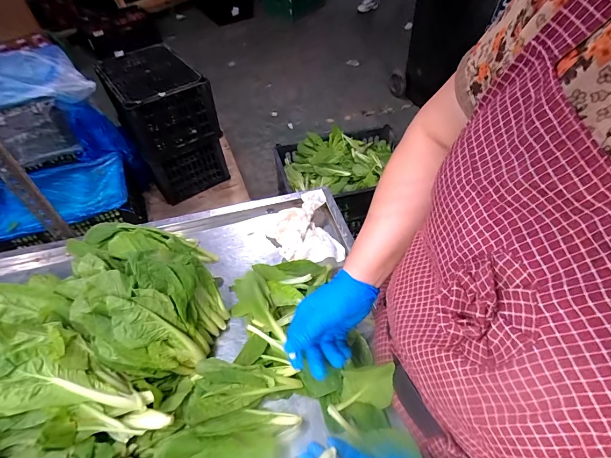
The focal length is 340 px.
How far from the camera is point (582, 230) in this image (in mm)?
192

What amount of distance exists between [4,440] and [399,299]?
17.63 inches

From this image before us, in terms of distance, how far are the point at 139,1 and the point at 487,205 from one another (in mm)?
2294

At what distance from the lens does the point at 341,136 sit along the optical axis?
1189 millimetres

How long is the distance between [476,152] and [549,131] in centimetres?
5.4

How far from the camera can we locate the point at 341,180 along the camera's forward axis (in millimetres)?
1072

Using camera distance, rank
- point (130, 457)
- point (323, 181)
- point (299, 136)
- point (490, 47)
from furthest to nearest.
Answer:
point (299, 136) → point (323, 181) → point (130, 457) → point (490, 47)

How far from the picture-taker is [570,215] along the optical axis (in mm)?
196

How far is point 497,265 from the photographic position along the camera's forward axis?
0.231m

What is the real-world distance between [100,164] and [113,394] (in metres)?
1.054

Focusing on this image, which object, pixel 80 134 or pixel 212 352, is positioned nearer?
pixel 212 352

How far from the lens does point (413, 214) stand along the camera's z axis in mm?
415

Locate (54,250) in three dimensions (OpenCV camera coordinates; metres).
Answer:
(-0.457, 0.040, 0.620)

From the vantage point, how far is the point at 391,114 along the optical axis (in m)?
2.056

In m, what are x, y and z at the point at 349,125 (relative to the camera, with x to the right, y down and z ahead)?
(0.263, -0.613, 2.020)

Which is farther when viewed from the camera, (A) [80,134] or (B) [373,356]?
(A) [80,134]

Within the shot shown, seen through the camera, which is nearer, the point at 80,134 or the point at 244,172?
the point at 80,134

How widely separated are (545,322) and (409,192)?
9.32 inches

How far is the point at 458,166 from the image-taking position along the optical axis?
266 millimetres

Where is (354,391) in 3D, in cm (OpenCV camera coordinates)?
(6.7, 22.1, 46.6)

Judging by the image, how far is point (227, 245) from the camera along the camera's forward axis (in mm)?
652

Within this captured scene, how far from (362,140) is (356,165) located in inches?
7.47

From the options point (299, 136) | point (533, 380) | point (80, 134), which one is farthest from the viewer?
point (299, 136)
